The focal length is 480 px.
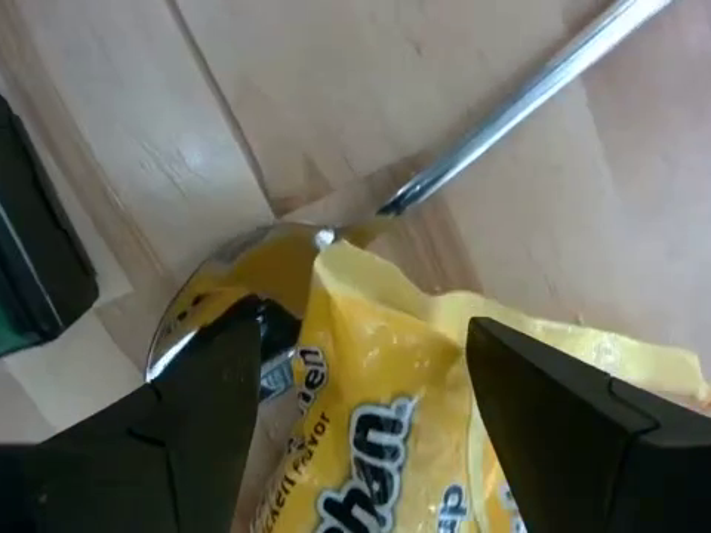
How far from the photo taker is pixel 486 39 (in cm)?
12.3

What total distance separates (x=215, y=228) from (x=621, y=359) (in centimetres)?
11.8

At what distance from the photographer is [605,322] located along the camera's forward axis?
150mm

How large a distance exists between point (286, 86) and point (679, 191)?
4.48 inches

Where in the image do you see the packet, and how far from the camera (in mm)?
[452,430], 108 mm

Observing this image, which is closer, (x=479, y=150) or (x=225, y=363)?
(x=225, y=363)

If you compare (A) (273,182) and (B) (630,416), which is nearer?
(B) (630,416)

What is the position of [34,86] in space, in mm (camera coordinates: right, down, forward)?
(-79, -44, 113)

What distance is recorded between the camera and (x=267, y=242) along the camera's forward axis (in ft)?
0.39

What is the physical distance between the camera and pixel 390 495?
10.3 cm

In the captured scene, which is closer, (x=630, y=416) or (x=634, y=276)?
(x=630, y=416)

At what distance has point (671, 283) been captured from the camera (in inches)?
5.87

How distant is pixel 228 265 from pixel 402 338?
0.152 ft

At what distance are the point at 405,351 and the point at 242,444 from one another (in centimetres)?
3.7

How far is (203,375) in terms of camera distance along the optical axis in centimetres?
7.6

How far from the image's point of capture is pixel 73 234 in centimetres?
12.0

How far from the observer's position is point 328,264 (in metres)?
0.10

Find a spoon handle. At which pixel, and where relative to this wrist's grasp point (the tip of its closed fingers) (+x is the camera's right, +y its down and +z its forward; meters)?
(526, 102), offset (0.040, -0.061, 0.019)

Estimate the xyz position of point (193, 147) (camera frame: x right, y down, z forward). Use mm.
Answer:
(-42, -31, 122)
